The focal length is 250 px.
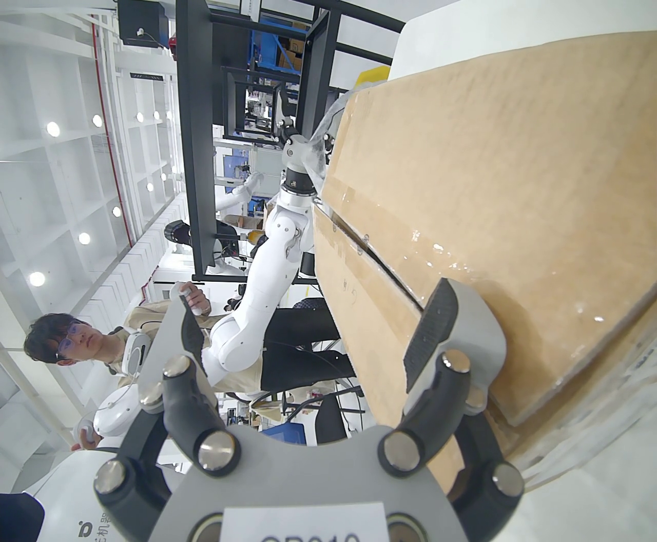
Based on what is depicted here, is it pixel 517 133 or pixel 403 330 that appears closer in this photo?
pixel 517 133

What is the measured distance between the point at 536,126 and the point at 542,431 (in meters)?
0.103

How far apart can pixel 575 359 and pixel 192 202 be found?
83.4cm

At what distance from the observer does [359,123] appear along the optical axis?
0.225m

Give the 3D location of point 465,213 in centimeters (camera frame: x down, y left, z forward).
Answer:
(-2.5, -6.1, 10.8)

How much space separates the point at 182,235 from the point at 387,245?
1845 millimetres

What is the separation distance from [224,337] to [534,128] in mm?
604

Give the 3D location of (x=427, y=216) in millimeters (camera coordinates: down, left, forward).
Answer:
(-28, -53, 130)

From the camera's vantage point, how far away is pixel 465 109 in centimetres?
11.0

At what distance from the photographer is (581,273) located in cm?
6.7

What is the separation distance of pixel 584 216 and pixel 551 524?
1.027ft

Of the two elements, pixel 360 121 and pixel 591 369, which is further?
pixel 360 121

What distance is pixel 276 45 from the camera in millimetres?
3013

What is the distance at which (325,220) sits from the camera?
303 mm

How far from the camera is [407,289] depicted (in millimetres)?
142

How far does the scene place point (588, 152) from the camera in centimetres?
6.7

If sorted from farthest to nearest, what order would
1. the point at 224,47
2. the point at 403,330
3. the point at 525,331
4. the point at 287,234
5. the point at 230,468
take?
the point at 224,47, the point at 287,234, the point at 403,330, the point at 525,331, the point at 230,468

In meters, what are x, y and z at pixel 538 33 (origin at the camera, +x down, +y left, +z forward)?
(-0.242, -0.213, 0.218)

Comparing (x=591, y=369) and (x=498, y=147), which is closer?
(x=591, y=369)

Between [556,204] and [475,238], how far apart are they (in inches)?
1.19

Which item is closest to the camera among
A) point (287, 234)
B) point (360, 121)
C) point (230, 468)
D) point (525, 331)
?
point (230, 468)

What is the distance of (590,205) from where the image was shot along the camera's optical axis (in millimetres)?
67

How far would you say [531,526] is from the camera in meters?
0.219
